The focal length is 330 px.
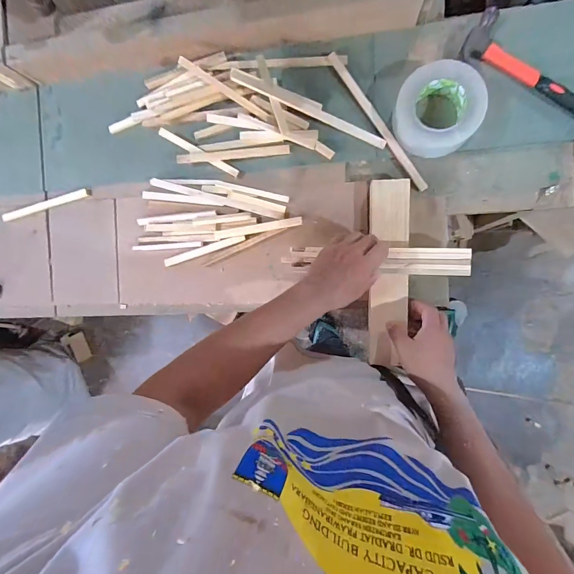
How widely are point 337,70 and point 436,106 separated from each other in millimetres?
181

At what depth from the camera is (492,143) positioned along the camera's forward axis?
54.9 centimetres

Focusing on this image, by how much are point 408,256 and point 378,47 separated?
36.6cm

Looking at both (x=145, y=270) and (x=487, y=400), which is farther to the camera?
(x=487, y=400)

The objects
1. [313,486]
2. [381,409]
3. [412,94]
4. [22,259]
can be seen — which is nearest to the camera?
[313,486]

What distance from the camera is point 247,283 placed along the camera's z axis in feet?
2.043

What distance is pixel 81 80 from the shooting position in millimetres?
597

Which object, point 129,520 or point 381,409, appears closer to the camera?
point 129,520

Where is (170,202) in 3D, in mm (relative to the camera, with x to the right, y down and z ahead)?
(-221, -160, 623)

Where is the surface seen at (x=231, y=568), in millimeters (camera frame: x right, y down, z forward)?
(-28, 144, 168)

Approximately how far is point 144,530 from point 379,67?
0.678m

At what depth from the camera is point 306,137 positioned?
565 millimetres

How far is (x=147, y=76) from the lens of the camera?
1.969 feet

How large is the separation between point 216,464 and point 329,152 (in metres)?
0.512

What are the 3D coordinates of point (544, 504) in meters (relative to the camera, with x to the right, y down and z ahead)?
(0.980, 0.830, 1.249)

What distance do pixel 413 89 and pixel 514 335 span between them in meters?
1.134

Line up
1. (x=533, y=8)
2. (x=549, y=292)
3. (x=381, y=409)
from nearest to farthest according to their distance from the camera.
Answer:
(x=381, y=409) → (x=533, y=8) → (x=549, y=292)

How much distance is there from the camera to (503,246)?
48.61 inches

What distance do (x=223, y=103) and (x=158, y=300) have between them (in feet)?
1.267

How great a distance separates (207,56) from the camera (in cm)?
58.6

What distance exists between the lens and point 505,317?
4.173 ft

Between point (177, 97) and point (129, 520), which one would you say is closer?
point (129, 520)

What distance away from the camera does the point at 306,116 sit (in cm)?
56.9
